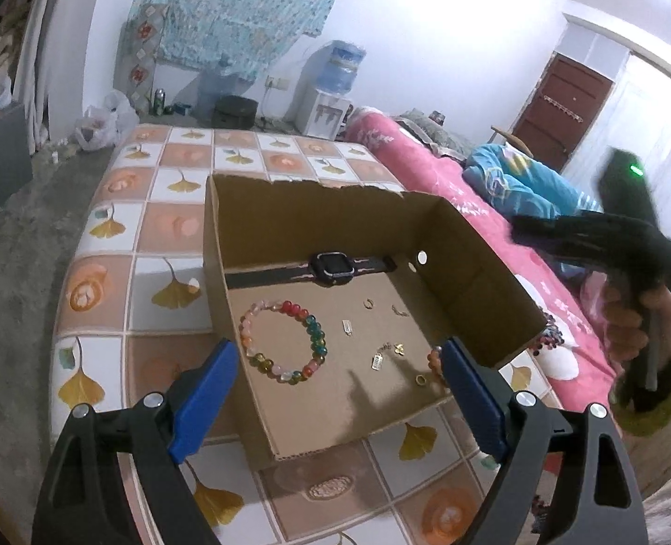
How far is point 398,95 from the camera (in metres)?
1.97

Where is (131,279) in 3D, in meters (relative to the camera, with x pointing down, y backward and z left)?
(0.008, -0.240, 0.209)

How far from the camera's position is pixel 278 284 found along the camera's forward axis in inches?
12.14

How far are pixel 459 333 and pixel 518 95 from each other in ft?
10.20

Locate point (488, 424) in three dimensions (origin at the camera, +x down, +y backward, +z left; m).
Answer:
(0.045, -0.067, -0.045)

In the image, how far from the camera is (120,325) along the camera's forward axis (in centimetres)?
20.5

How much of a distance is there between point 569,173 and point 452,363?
3037 mm

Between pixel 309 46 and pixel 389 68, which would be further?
pixel 389 68

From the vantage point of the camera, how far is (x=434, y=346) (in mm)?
323

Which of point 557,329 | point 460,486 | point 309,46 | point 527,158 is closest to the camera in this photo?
point 460,486

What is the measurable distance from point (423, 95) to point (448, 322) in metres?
2.32

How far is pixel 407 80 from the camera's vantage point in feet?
6.11

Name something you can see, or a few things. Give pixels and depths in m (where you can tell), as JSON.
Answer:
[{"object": "tiled cloth", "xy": [170, 291], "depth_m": 0.253}, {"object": "cardboard box", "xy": [328, 212], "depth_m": 0.299}, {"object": "watch", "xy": [334, 268], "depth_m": 0.335}, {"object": "tiny gold charms", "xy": [377, 361], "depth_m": 0.284}, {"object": "beaded bracelet", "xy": [284, 340]}]

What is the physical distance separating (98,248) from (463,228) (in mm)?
443

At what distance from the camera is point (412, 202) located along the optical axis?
34.4cm

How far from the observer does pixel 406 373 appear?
284mm

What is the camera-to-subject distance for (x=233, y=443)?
0.608ft

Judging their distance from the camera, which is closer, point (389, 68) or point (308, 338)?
point (308, 338)
